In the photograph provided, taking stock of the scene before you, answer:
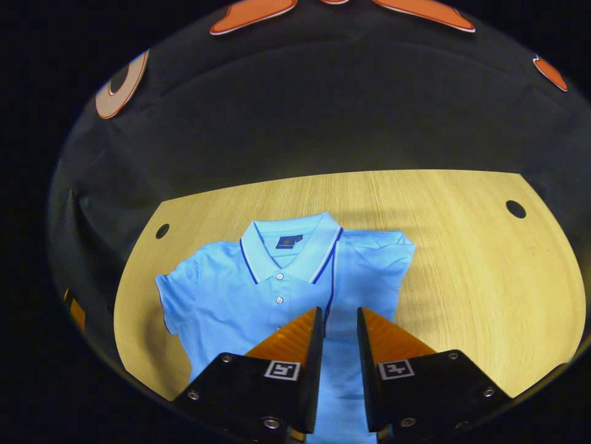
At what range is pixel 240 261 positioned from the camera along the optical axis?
305mm

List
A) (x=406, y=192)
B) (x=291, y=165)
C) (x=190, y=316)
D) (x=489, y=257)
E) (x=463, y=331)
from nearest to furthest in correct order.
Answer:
(x=463, y=331) < (x=489, y=257) < (x=190, y=316) < (x=406, y=192) < (x=291, y=165)

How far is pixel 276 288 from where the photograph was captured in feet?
0.848

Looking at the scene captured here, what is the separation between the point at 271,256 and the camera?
0.300 m

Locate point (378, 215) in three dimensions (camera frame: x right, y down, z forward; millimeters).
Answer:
(134, -13, 301)

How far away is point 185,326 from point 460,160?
62.3 centimetres

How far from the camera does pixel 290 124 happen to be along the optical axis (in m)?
0.292

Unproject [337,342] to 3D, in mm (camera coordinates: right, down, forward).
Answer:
(41, 159, 186)

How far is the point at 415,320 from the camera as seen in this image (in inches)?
6.72

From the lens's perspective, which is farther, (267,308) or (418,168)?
(418,168)

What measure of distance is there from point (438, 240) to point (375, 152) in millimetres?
214

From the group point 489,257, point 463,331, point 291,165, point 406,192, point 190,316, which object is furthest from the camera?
point 291,165

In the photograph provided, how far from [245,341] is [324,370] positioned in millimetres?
112

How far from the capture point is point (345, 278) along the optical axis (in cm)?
23.7

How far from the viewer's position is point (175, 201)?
54.9 cm

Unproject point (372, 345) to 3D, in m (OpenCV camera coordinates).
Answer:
(0.038, 0.077, 0.081)

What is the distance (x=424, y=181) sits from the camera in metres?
0.324

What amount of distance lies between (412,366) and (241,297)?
10.05 inches

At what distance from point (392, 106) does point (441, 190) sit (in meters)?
0.203

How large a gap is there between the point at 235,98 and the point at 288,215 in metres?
0.254

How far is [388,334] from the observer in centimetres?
9.0

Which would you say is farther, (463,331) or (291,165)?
(291,165)

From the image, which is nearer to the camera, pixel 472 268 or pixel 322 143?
pixel 472 268
